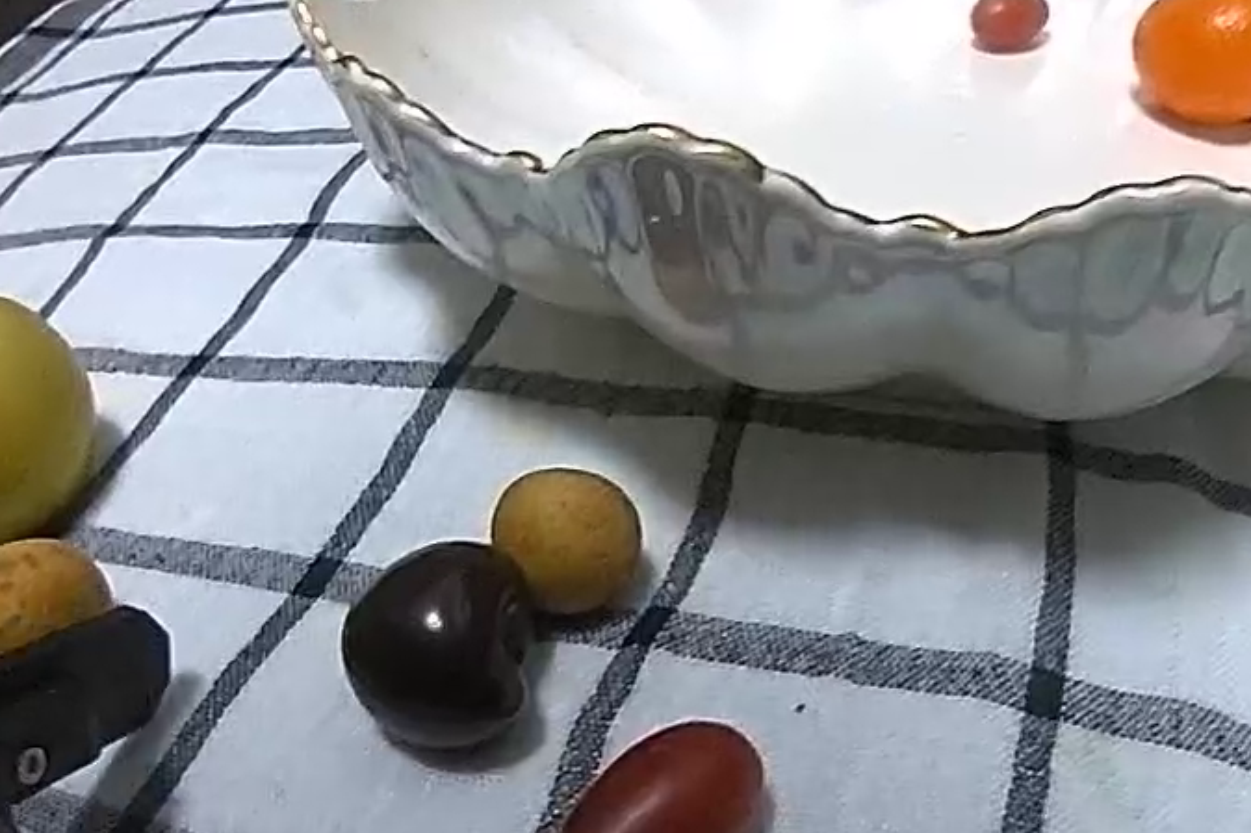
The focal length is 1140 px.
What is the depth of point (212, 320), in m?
0.233
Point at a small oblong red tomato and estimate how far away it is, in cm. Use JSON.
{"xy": [669, 793], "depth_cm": 13.7}
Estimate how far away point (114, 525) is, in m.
0.190
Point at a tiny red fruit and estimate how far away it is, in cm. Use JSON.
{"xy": [1010, 13], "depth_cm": 29.8}
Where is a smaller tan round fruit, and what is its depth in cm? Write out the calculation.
Position in the image: (568, 542)
Edges: (567, 468), (567, 620)
Size in pixels = 620 - 468 = 152 px
Real size ≈ 2.3 cm
Depth = focal length · real size / size in pixels = 1140 · 2.3 / 152 = 17.2 cm
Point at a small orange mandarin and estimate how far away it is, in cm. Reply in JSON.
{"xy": [1222, 49], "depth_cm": 25.1}
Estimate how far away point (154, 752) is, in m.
0.155
